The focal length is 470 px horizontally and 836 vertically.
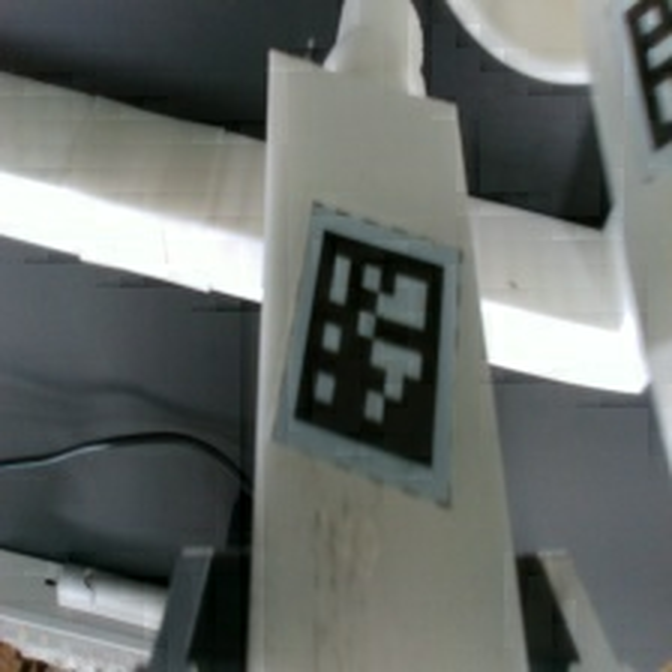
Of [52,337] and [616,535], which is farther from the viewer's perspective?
[616,535]

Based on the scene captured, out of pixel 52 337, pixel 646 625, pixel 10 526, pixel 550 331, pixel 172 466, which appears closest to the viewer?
pixel 550 331

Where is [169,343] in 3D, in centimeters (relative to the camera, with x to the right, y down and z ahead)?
(-9.4, 0.4, 26.0)

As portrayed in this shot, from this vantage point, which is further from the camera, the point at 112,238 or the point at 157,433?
the point at 157,433

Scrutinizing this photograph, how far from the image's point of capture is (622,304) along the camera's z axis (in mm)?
172

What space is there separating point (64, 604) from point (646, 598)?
18.45 inches

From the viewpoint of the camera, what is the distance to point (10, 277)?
249 millimetres

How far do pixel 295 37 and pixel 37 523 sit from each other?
360 mm

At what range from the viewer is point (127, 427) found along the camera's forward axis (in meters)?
0.305

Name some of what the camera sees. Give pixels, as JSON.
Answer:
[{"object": "held leg", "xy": [361, 151]}]

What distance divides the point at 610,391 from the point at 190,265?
20.2 centimetres

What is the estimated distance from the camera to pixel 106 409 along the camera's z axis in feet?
0.980

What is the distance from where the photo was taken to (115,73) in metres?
0.182

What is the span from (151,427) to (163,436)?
0.013 meters

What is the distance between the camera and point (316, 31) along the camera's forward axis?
0.166 metres

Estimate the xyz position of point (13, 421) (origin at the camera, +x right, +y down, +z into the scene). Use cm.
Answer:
(-22.0, 3.4, 31.9)

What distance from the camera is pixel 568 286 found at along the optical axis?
17.7cm

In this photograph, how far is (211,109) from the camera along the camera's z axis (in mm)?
185
